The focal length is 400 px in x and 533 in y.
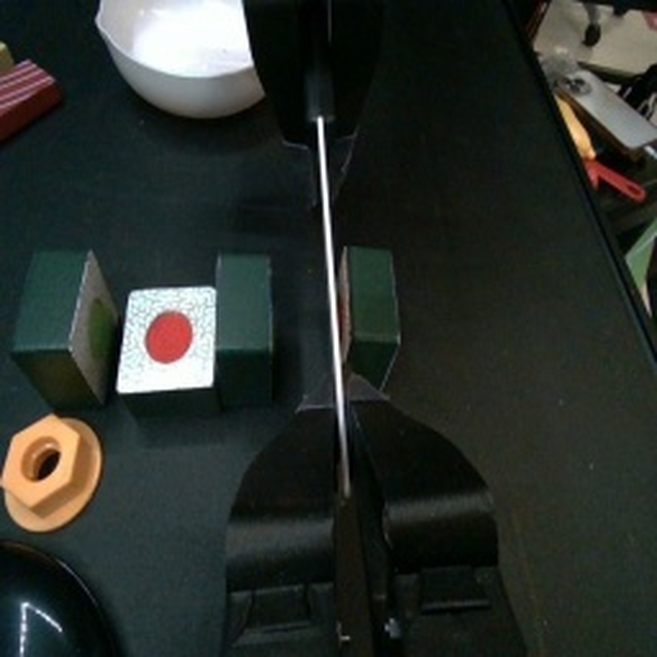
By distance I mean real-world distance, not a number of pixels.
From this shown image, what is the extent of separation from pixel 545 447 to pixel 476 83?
0.759ft

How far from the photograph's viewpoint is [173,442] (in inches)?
7.23

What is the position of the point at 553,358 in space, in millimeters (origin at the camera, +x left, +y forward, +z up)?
(-128, 230, -11)

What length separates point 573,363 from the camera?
0.230 metres

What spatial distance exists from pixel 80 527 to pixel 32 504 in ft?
0.065

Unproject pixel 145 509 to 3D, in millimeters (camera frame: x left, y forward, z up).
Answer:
(79, 171, -57)

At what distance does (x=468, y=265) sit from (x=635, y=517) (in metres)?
0.130

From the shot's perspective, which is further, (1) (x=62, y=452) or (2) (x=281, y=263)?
(2) (x=281, y=263)

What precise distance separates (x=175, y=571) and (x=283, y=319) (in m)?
0.102

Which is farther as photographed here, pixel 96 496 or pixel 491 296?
pixel 491 296

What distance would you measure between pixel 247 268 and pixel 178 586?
0.104 metres

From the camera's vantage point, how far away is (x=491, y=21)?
0.368m

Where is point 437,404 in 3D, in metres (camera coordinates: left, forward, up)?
(-0.056, 0.209, -0.028)

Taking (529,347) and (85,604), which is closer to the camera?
(85,604)

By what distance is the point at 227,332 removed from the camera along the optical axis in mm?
169

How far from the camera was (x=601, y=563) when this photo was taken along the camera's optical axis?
0.187 metres

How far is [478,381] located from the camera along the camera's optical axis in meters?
0.217

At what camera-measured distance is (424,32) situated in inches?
13.66

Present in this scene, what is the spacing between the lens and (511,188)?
282 mm

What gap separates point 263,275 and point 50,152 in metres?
0.165

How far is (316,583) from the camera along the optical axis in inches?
2.75
